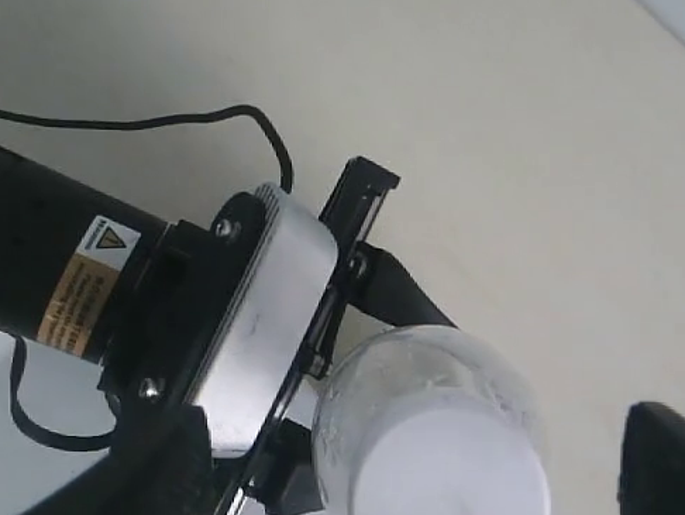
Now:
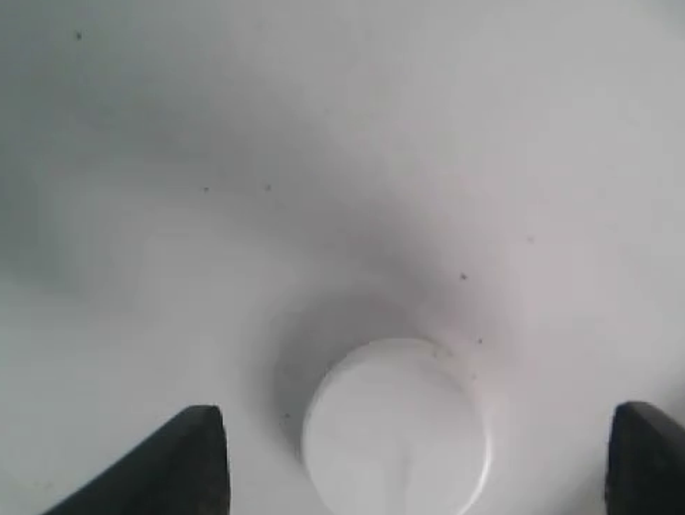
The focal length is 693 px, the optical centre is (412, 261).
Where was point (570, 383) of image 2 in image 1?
out of view
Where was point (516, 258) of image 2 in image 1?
out of view
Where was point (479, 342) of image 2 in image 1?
out of view
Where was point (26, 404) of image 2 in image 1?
out of view
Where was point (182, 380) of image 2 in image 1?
out of view
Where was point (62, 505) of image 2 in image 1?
on the gripper
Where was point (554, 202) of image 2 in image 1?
out of view
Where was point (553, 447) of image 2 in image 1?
out of view
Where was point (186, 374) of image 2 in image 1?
out of view
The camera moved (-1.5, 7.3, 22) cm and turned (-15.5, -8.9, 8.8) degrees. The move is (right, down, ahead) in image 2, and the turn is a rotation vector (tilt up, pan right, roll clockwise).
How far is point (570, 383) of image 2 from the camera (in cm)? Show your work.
Match in image 1: out of view, so can't triangulate
Estimated depth ≈ 15.3 cm
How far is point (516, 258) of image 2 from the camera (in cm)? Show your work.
Match in image 1: out of view, so can't triangulate
Estimated depth ≈ 15.1 cm
